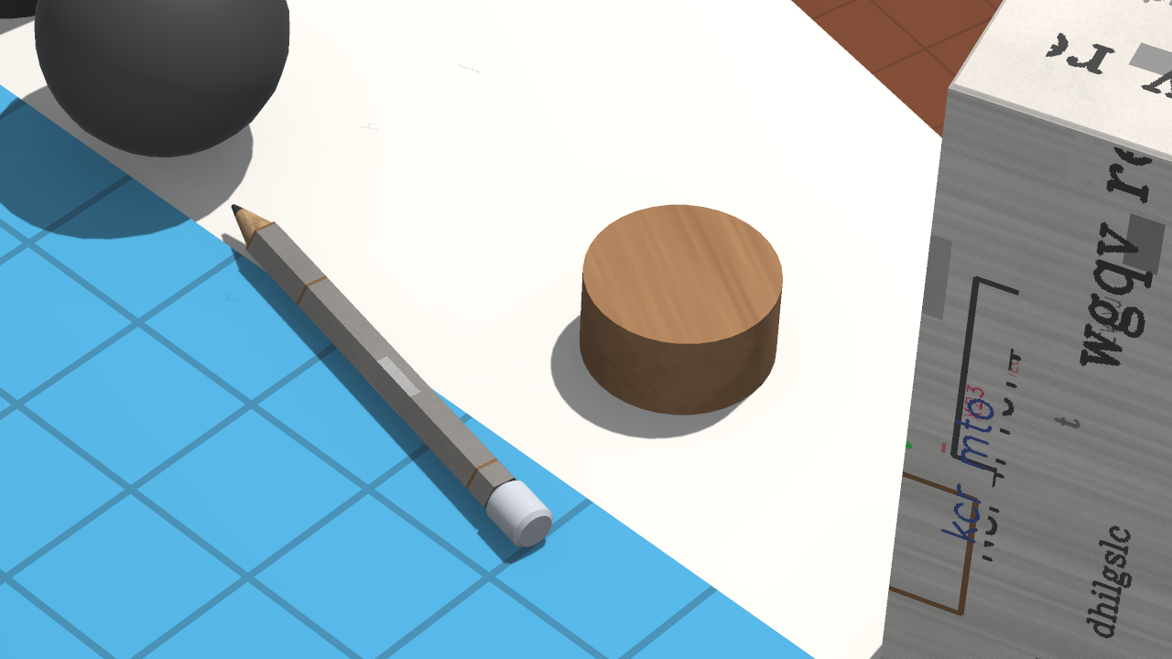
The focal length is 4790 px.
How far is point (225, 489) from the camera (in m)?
1.007
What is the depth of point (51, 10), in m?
1.050
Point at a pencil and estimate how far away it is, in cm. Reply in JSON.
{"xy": [396, 382], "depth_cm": 101.8}
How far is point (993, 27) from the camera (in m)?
0.858
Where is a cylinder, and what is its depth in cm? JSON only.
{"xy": [680, 309], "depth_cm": 102.1}
